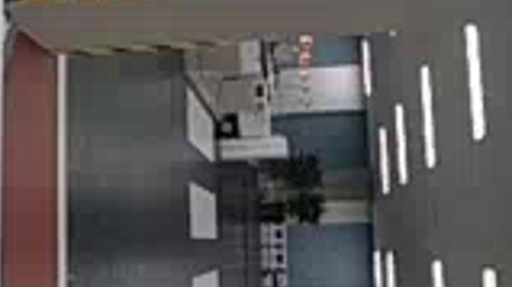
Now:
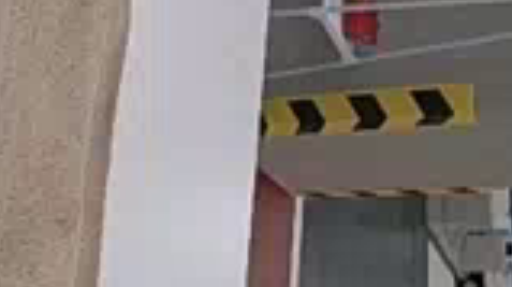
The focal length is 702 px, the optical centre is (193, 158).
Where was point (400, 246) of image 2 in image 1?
[161, 95]
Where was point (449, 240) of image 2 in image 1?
[206, 86]
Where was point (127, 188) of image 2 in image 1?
out of view
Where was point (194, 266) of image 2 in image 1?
out of view
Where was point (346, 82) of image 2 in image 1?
out of view
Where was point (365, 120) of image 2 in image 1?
out of view
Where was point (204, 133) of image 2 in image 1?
out of view
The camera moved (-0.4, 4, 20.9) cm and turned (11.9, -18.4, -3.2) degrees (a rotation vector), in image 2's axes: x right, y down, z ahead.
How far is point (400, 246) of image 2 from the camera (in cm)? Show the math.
Match in image 1: (161, 95)
Lens distortion: small
With the camera's turn undone = (161, 95) rotated by (-11.9, 18.4, 3.2) degrees = (392, 248)
Shift in x = 392 − 400 = -8 px, too small to triangulate
Depth by eye ≈ 530.3 cm
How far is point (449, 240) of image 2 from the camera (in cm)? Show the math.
Match in image 1: (206, 86)
Lens distortion: small
With the camera's turn undone = (206, 86) rotated by (-11.9, 18.4, 3.2) degrees = (442, 241)
Shift in x = 442 − 449 = -7 px, too small to triangulate
Depth by eye ≈ 725.1 cm
